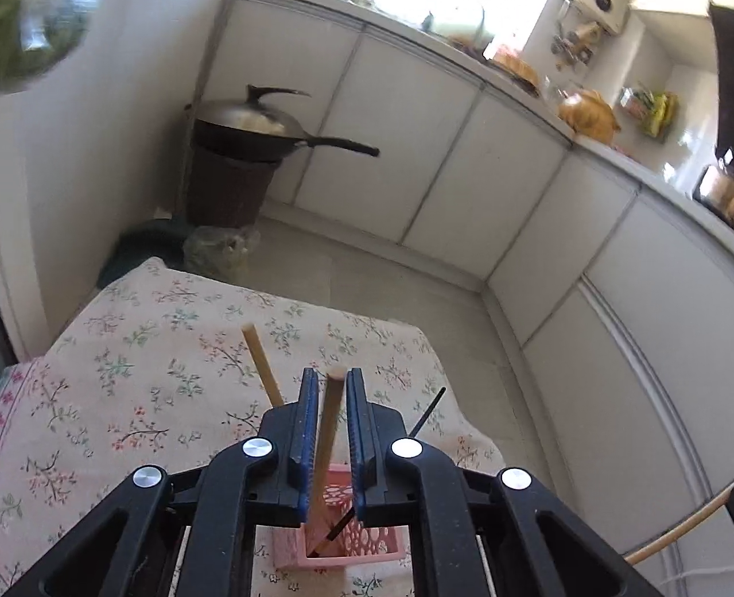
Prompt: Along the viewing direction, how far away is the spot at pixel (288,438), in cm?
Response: It's about 8.8 cm away.

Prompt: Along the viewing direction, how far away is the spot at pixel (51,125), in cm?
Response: It's about 30.6 cm away.

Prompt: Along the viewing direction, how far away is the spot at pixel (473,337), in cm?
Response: It's about 118.6 cm away.

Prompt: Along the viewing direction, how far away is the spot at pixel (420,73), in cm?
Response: It's about 90.0 cm away.

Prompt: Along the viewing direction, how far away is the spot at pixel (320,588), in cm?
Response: It's about 23.3 cm away.

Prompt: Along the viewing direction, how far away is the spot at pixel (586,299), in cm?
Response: It's about 87.8 cm away.

